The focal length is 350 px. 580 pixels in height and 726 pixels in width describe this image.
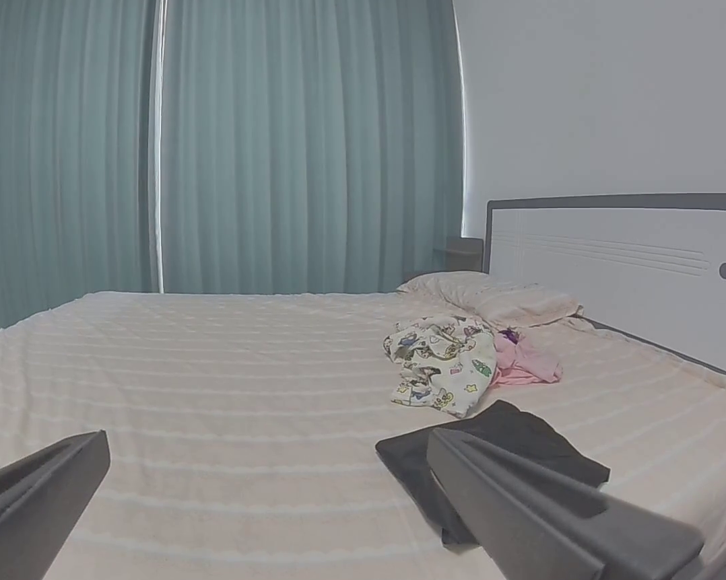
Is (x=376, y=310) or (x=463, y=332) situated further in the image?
(x=376, y=310)

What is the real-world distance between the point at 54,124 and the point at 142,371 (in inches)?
72.48

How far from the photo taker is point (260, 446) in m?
0.509

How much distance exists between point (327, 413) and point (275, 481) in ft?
0.662

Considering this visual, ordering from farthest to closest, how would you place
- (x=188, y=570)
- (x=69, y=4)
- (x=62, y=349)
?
(x=69, y=4) > (x=62, y=349) > (x=188, y=570)

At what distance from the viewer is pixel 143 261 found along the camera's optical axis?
5.539 ft

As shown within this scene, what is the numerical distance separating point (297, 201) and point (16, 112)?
1873 millimetres

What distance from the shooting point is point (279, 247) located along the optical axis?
1890mm

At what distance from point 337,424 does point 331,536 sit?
0.243 m

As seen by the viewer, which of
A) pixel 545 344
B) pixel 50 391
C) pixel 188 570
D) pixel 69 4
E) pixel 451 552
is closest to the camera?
pixel 188 570

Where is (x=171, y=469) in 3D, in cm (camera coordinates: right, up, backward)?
(-25.6, -26.4, -41.4)

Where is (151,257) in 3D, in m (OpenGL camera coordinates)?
(-1.160, 0.175, -1.692)

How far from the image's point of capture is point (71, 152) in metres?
1.436

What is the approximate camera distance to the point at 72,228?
1.529 m

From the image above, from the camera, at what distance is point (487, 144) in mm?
1821

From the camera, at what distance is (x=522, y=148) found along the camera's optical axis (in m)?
1.557

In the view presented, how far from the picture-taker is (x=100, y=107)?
1434 mm

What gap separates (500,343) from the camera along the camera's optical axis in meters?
0.832

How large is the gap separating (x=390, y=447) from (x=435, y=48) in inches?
87.62

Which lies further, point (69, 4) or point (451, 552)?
point (69, 4)

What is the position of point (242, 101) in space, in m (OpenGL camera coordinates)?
(-0.619, 1.038, -1.670)

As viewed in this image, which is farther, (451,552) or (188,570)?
(451,552)

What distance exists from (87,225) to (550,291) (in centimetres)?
229.8
